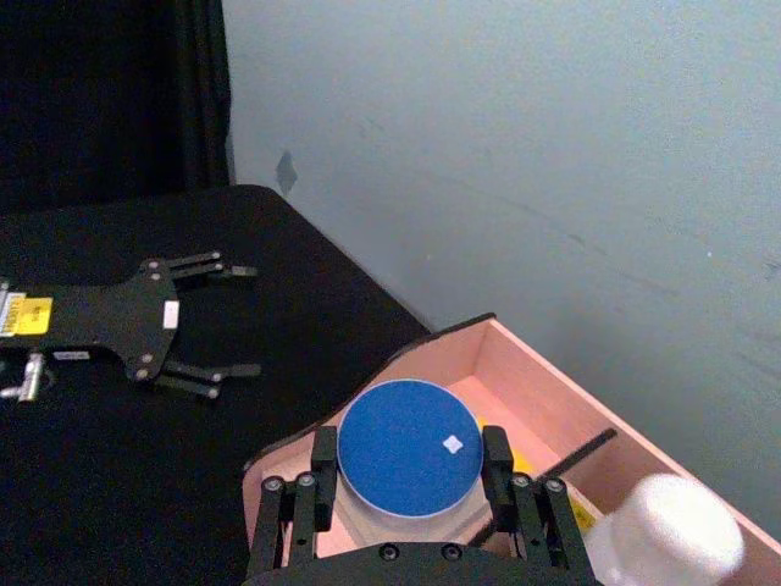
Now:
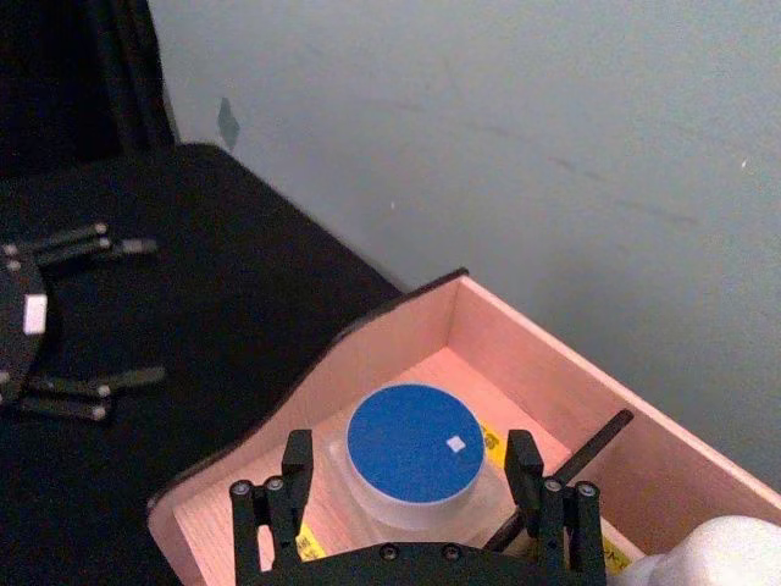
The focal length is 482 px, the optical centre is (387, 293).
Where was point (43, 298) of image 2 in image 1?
[176, 303]
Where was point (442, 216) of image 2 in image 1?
[472, 271]
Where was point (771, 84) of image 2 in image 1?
[730, 199]
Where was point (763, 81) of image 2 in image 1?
[724, 195]
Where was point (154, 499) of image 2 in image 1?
[248, 464]
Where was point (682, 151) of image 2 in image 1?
[668, 239]
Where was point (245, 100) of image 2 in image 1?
[306, 156]
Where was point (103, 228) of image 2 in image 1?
[217, 255]
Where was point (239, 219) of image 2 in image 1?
[290, 256]
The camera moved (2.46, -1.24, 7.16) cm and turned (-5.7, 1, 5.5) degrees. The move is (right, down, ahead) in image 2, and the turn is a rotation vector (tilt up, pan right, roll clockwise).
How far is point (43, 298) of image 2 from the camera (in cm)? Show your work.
In image 1: (176, 303)
Lens distortion: small
Corrected for the turn = (176, 303) rotated by (5.7, -1, -5.5) degrees = (165, 276)
Shift in x = 165 − 43 = 122 px
Pixels from centre = 165 − 387 = -222 px
Depth = (focal length × move right − pixels from centre × move ahead) ÷ shift = (482 × 2.46 − (-222) × 7.16) ÷ 122 = (1185.72 − (-1589.52)) ÷ 122 = 2775.24 ÷ 122 = 22.7 cm
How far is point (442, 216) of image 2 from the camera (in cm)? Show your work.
In image 1: (472, 271)
Lens distortion: small
Corrected for the turn = (472, 271) rotated by (5.7, -1, -5.5) degrees = (459, 215)
Shift in x = 459 − 442 = 17 px
Pixels from centre = 459 − 387 = 72 px
Depth = (focal length × move right − pixels from centre × move ahead) ÷ shift = (482 × 2.46 − 72 × 7.16) ÷ 17 = (1185.72 − 515.52) ÷ 17 = 670.2 ÷ 17 = 39.4 cm
